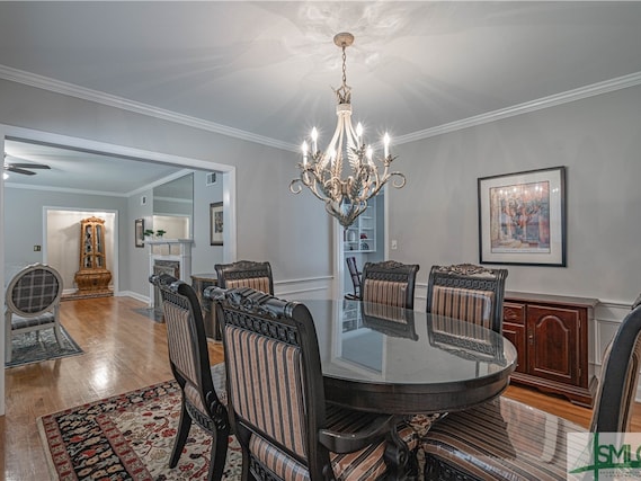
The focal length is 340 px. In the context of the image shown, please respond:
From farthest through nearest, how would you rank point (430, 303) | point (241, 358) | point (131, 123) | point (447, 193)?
1. point (447, 193)
2. point (131, 123)
3. point (430, 303)
4. point (241, 358)

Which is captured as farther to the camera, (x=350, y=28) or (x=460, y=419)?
(x=350, y=28)

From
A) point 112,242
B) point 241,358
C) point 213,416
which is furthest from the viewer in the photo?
point 112,242

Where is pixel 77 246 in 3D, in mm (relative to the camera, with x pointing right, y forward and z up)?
(-6208, 8620, -144)

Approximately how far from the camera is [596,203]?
2.86 meters

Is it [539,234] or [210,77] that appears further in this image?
[539,234]

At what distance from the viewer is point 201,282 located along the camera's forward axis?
4473 millimetres

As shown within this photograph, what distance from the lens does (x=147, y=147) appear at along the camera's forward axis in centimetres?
318

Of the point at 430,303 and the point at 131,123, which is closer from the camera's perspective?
the point at 430,303

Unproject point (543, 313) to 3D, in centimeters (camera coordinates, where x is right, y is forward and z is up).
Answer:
(185, 278, -61)

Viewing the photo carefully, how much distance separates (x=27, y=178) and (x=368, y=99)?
7.01 meters

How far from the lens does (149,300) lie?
6902 mm

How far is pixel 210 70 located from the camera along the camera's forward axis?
8.22ft

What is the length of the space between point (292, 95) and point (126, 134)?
1.55m

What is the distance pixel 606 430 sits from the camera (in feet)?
3.29

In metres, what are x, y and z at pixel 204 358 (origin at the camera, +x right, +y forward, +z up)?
(-0.53, 1.54, -0.54)

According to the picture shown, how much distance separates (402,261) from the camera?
4.21 m

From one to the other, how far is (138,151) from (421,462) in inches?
129

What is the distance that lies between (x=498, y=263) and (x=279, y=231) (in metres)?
2.49

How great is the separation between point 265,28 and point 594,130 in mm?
2826

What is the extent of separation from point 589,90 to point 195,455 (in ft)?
13.3

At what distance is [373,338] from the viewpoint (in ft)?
6.02

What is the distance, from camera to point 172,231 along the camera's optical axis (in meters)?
7.14
